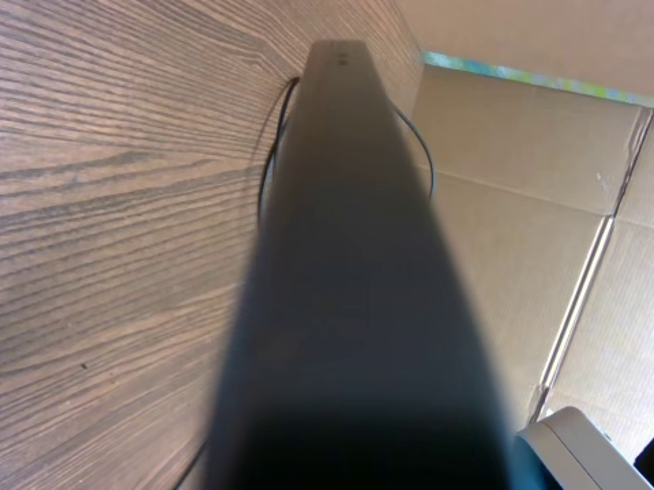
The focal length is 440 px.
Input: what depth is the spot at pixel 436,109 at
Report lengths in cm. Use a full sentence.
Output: From the lens, the spot at pixel 436,109 is about 93.6 cm away.
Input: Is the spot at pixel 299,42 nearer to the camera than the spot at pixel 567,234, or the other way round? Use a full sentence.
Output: The nearer to the camera, of the spot at pixel 567,234 and the spot at pixel 299,42, is the spot at pixel 299,42.
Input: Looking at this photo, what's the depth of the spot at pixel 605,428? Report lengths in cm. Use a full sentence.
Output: Looking through the camera, the spot at pixel 605,428 is about 89.5 cm away.
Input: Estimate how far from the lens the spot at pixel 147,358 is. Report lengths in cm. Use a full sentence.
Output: The distance between the lens and the spot at pixel 147,358 is 34.6 cm.
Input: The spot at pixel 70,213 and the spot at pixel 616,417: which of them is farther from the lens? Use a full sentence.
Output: Between the spot at pixel 70,213 and the spot at pixel 616,417, the greater distance from the camera belongs to the spot at pixel 616,417.
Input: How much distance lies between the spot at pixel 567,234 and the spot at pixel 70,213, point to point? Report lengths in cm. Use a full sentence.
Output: Measured point to point, the spot at pixel 567,234 and the spot at pixel 70,213 are 89.0 cm apart.
